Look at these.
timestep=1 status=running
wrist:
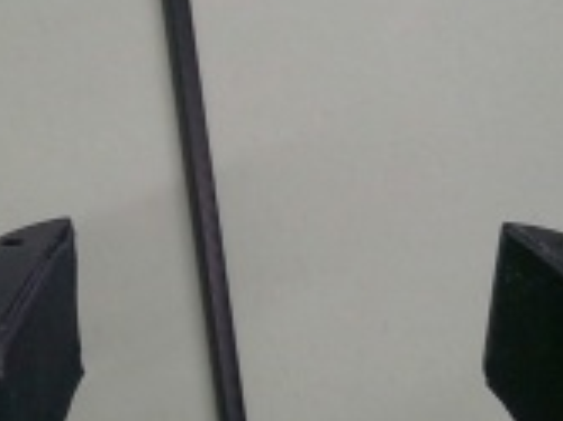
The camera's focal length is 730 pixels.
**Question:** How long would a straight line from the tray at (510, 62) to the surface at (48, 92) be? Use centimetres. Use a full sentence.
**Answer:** From the tray at (510, 62) to the surface at (48, 92) it is 14.2 centimeters.

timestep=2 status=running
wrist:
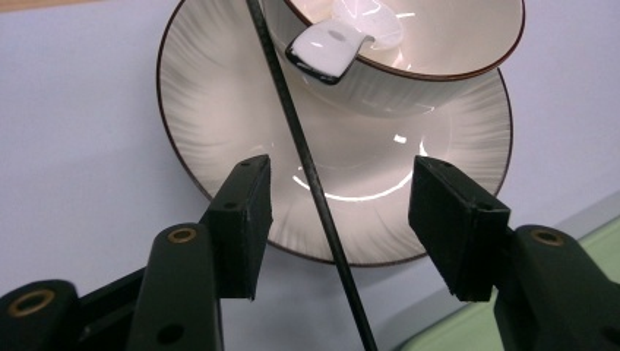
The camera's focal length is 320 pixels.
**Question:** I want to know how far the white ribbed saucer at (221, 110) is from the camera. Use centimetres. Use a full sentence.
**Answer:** The photo places the white ribbed saucer at (221, 110) at a depth of 16.5 centimeters.

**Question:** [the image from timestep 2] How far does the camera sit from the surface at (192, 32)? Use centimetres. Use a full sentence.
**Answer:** The photo places the surface at (192, 32) at a depth of 16.0 centimeters.

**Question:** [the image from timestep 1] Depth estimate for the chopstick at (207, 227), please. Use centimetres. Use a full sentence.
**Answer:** From the look of it, the chopstick at (207, 227) is 16.8 centimeters from the camera.

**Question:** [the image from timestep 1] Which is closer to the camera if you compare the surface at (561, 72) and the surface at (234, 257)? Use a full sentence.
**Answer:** In the comparison between the surface at (561, 72) and the surface at (234, 257), the closer to the camera is the surface at (234, 257).

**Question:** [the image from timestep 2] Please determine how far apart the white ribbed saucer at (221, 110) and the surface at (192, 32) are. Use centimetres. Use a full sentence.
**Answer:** The white ribbed saucer at (221, 110) and the surface at (192, 32) are 4.1 centimeters apart.

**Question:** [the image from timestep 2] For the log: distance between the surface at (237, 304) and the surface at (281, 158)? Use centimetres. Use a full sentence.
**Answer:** The estimated distance from the surface at (281, 158) to the surface at (237, 304) is 7.4 centimeters.

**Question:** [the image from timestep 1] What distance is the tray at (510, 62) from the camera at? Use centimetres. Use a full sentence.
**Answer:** Relative to the camera, the tray at (510, 62) sits at a depth of 23.5 centimeters.

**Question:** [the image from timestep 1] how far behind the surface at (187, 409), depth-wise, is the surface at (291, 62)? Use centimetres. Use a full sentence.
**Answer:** How much farther the surface at (291, 62) is than the surface at (187, 409) from the camera: 4.9 centimeters.

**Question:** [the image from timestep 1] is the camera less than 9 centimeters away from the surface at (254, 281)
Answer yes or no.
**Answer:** No.

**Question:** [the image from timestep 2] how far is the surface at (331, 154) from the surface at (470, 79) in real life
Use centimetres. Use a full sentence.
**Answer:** Taking depth into account, the surface at (470, 79) and the surface at (331, 154) are 7.6 centimeters apart.

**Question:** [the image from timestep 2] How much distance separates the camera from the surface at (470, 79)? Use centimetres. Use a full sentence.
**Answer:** The distance between the camera and the surface at (470, 79) comes out to 11.8 centimeters.

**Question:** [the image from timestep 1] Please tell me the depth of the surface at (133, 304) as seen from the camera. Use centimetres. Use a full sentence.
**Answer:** The surface at (133, 304) lies at roughly 15.4 centimeters from the camera.

